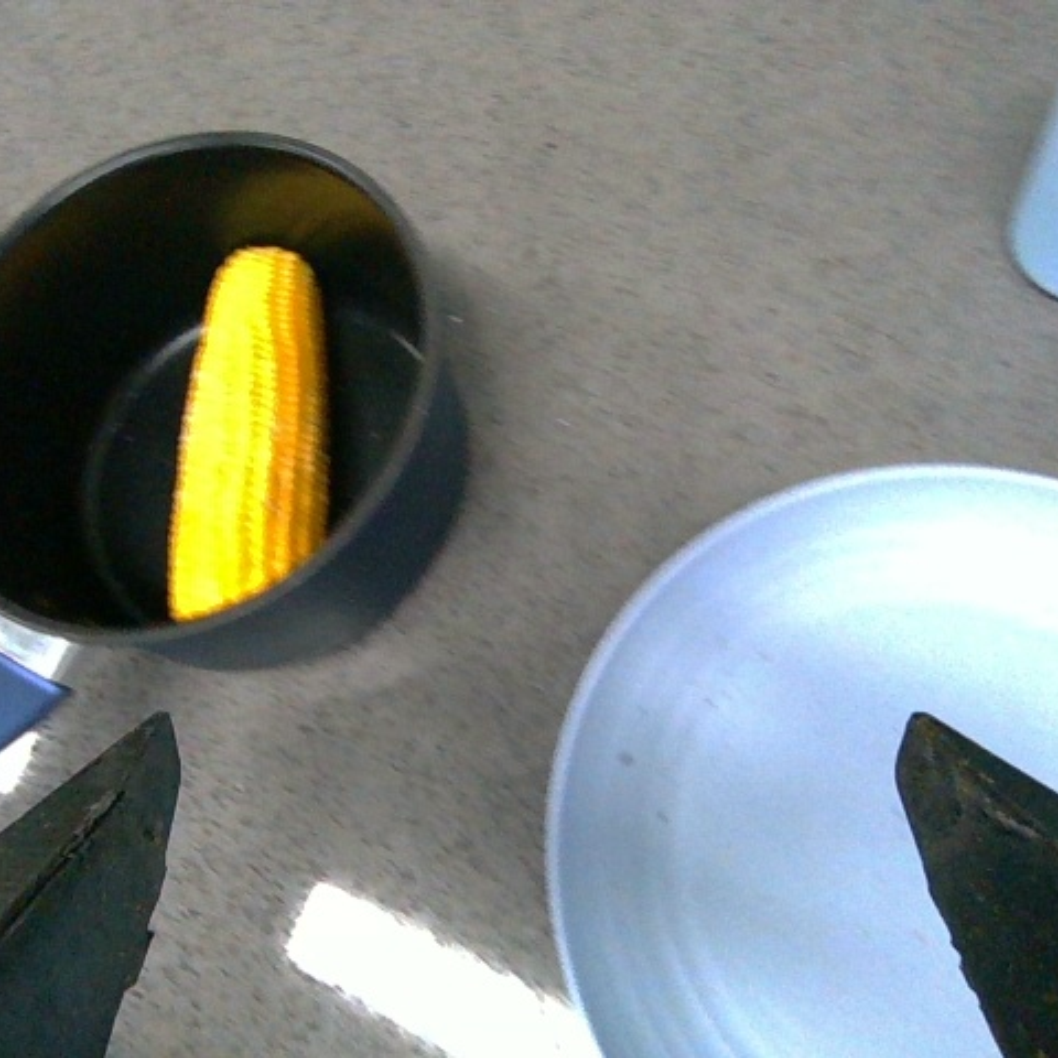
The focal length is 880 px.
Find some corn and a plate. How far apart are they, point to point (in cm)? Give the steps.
Corn: at (254, 463), depth ~ 28.8 cm
Plate: at (743, 913), depth ~ 25.3 cm
Difference in the image plane ~ 20.0 cm
Depth difference = 28.8 - 25.3 = 3.5 cm
Distance = sqrt(difference in the image plane**2 + depth difference**2) = sqrt(20.0**2 + 3.5**2) = 20.3 cm
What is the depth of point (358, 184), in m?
0.267
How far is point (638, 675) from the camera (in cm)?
26.4
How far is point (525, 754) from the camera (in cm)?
28.6
